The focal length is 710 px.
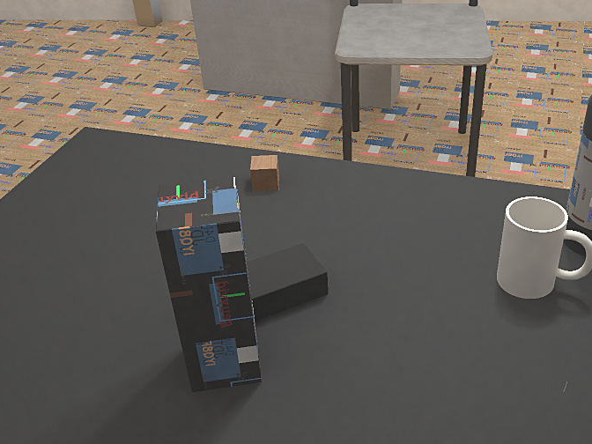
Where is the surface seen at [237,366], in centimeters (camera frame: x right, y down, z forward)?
(-5.7, 14.2, 69.7)

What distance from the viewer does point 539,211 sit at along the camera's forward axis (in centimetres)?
78.6

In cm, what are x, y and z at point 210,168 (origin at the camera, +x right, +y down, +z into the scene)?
(-12.5, -7.8, 104.9)

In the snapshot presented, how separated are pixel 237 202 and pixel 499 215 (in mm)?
434

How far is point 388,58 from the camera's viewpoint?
76.95 inches

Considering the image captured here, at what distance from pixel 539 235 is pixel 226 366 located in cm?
34.8

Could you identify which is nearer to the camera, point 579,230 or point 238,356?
point 238,356

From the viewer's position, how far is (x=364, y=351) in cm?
73.9

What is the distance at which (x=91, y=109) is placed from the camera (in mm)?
2806

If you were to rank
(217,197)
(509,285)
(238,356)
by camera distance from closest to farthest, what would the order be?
(217,197) < (238,356) < (509,285)

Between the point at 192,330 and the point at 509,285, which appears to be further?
the point at 509,285

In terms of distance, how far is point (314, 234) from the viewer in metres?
0.905

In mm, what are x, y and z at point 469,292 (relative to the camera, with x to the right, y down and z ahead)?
(197, 81, 800)

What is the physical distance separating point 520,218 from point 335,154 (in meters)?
1.654

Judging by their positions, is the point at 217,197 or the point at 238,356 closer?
the point at 217,197

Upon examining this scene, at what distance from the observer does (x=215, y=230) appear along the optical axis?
1.961 ft

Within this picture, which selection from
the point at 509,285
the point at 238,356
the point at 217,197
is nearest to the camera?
the point at 217,197

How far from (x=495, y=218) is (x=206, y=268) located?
1.460ft

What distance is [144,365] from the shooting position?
74.5cm

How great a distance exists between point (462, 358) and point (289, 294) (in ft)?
0.653

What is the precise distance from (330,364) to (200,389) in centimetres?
13.3

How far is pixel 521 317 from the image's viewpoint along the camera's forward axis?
0.763 m

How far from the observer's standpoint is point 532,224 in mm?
799
